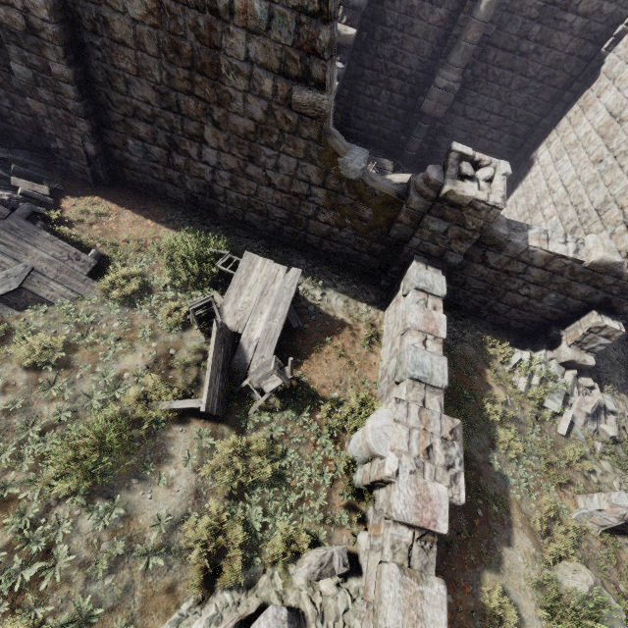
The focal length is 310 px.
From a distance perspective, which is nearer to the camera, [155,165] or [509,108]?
[155,165]

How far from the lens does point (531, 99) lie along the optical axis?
12586mm

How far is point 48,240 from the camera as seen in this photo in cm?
638

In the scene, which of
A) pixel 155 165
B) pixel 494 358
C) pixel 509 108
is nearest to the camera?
pixel 155 165

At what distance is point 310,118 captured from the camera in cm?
632

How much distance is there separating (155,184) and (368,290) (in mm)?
6574

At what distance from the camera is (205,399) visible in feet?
17.6

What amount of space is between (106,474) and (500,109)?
17.6m

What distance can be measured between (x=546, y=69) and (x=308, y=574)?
56.7 ft

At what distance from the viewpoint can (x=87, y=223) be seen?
7688 millimetres

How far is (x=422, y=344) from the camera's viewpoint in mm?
6234

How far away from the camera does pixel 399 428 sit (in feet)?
16.7

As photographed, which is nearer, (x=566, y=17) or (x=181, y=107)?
(x=181, y=107)

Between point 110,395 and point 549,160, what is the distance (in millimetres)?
15869

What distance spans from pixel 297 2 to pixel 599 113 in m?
11.0

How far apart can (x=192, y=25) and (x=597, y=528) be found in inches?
489

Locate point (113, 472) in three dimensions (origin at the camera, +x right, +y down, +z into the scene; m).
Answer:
(-3.12, 2.46, 4.88)

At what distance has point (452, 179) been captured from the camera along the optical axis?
658 centimetres

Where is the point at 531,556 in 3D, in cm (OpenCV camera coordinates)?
(401, 448, 579)

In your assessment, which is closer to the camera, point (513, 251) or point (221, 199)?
point (513, 251)

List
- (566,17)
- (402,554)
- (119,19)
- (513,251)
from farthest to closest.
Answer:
(566,17) → (513,251) → (119,19) → (402,554)

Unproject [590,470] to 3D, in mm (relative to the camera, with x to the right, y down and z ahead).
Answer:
(6333, 3588, 7199)

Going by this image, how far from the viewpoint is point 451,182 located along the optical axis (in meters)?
6.50
